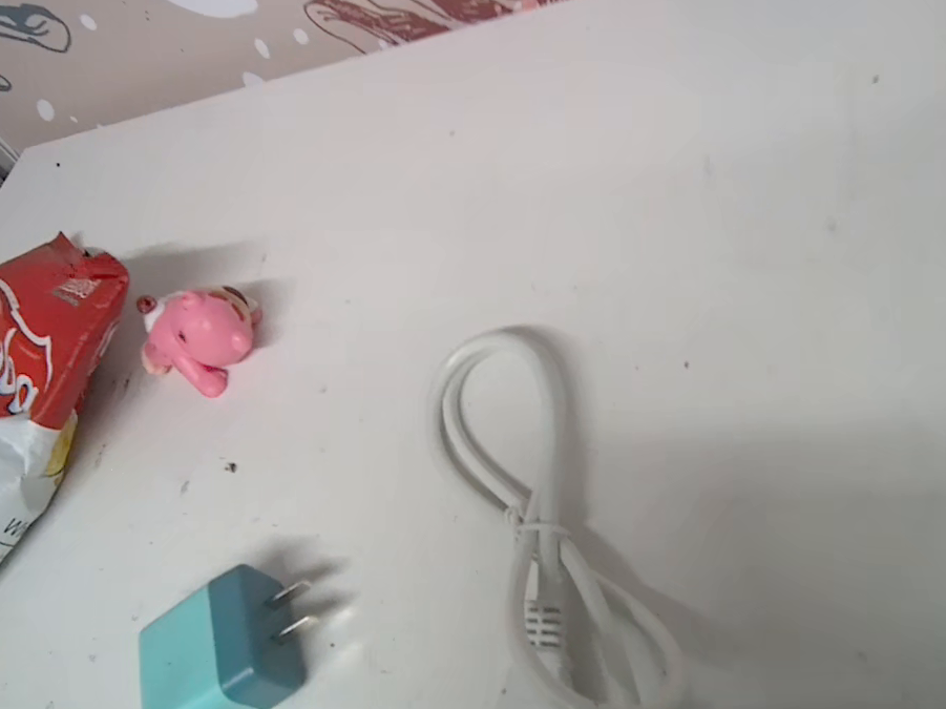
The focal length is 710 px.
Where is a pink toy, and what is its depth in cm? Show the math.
Pixel: (200, 325)
Endpoints: (196, 290), (207, 396)
Size in pixels = √((207 − 196)² + (396 − 290)²) = 107 px
Real size ≈ 4.7 cm
Depth = focal length × real size / size in pixels = 710 × 4.7 / 107 = 31.2 cm
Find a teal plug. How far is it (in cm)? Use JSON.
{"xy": [221, 652], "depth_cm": 22.6}
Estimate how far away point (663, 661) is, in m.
0.202
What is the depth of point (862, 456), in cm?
20.9
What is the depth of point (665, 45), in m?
0.330
